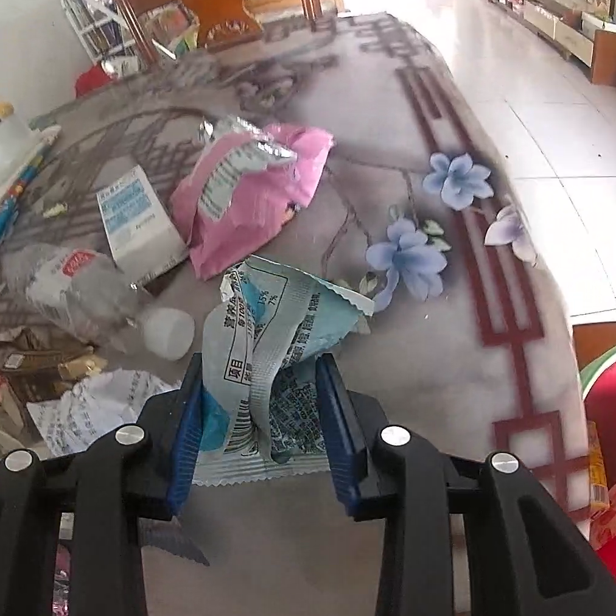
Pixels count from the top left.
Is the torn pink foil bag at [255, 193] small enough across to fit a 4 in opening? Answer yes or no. yes
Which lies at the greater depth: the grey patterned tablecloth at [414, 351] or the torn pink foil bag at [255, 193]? the torn pink foil bag
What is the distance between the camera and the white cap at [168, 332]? approx. 0.215 m
